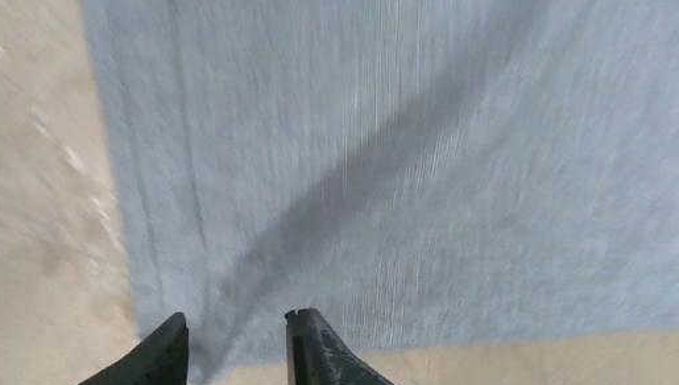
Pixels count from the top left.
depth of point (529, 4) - 208 millimetres
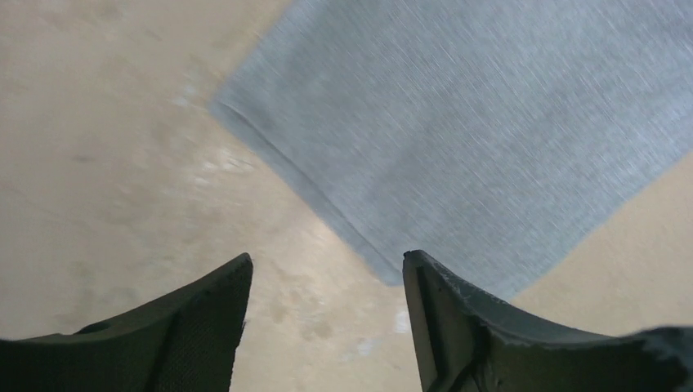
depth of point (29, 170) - 257 millimetres
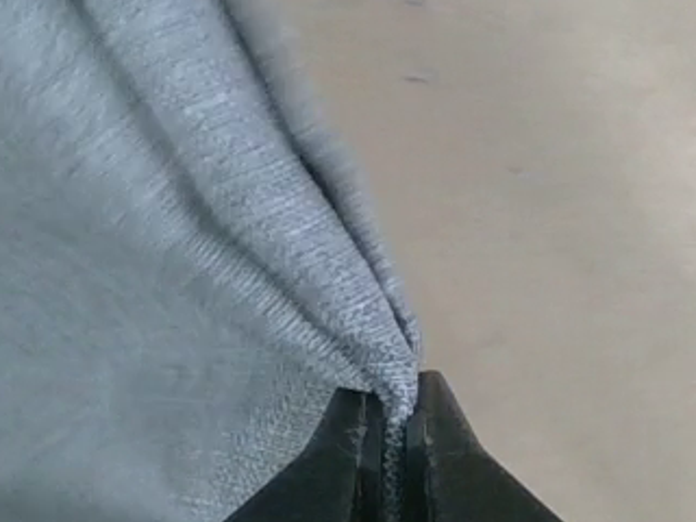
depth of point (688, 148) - 252 millimetres
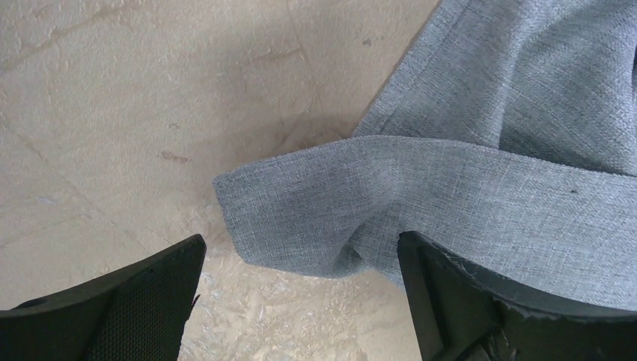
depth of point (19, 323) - 56 millimetres
